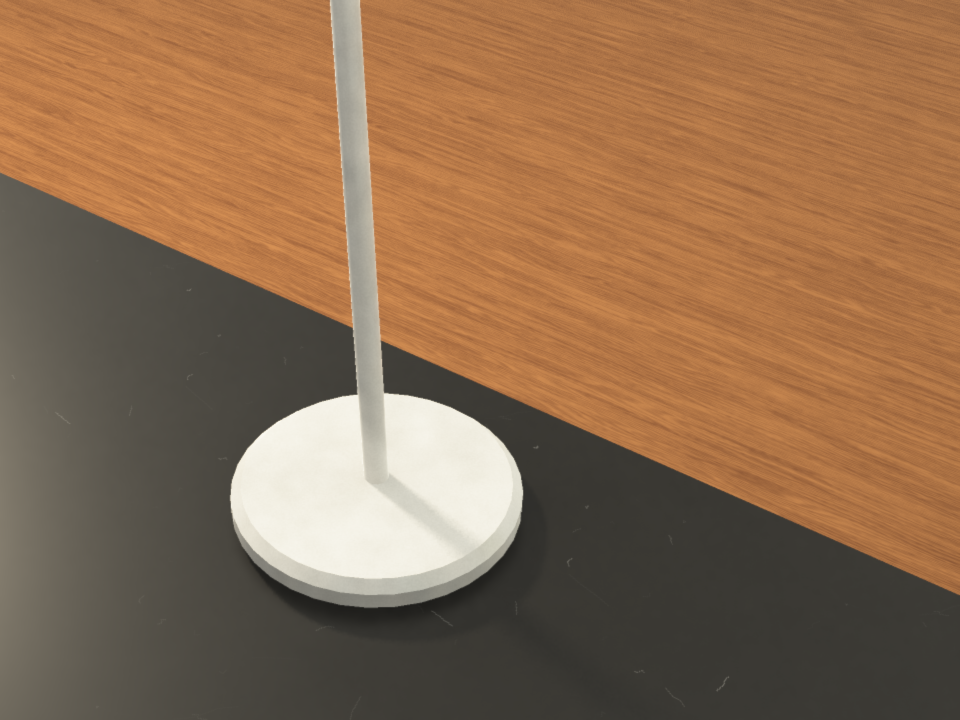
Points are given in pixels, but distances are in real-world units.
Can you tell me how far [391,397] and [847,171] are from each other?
2094 millimetres

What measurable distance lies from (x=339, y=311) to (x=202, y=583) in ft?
5.263

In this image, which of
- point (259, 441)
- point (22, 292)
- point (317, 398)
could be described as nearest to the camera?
point (259, 441)

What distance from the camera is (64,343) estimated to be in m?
0.773

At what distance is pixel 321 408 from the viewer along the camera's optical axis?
0.710m

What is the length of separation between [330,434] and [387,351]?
0.096 meters

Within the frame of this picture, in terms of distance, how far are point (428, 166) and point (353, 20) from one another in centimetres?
204.0

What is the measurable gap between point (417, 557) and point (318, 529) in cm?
4.8

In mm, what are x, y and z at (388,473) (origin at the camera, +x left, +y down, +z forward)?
(43, 54, 672)

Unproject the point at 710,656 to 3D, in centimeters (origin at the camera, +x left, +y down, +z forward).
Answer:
(-10.0, 12.9, 61.7)

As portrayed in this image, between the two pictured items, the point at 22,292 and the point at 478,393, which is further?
the point at 22,292

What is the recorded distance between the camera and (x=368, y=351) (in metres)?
0.636

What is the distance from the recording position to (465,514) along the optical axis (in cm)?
65.5

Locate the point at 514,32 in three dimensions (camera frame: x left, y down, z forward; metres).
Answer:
(-0.074, -0.706, 3.063)

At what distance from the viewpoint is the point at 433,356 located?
2149mm

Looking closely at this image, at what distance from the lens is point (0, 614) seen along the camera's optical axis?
24.38 inches

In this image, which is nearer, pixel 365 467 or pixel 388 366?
pixel 365 467

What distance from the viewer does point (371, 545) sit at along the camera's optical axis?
2.089 feet

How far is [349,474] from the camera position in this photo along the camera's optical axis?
673 mm

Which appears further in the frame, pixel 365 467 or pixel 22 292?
pixel 22 292

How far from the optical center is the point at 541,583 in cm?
64.7

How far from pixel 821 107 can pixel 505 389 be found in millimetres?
1135

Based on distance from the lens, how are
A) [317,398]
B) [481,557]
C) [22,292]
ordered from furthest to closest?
[22,292], [317,398], [481,557]
